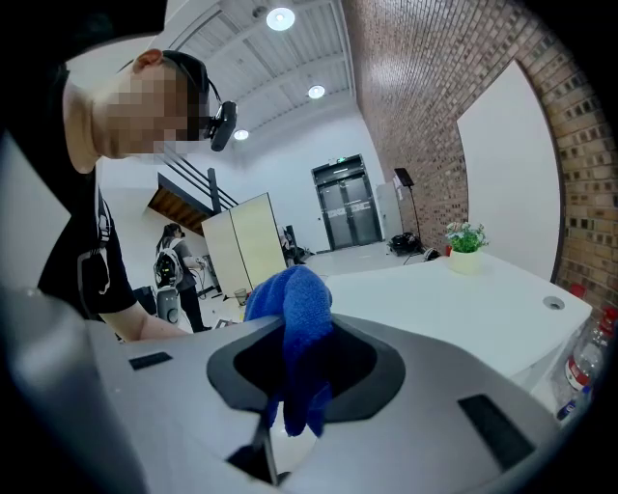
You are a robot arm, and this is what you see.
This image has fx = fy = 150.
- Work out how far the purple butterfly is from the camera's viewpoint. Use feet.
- No purple butterfly visible.
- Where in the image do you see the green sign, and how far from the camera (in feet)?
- (339, 160), 15.6 ft
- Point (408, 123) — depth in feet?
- 5.7 ft.
